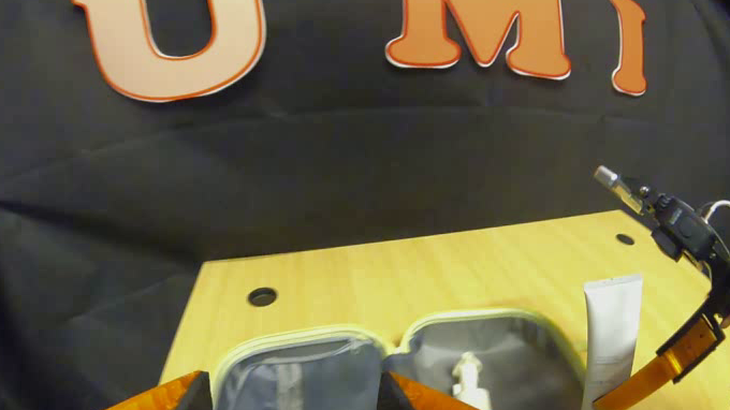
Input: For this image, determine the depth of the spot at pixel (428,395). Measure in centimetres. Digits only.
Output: 12.2
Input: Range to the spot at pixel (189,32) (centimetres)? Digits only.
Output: 38.1
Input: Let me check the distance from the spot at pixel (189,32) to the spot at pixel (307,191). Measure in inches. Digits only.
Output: 14.3
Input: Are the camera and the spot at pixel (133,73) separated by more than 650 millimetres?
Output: No
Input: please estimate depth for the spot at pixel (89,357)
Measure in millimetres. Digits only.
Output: 530
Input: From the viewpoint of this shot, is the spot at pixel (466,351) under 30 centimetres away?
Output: No
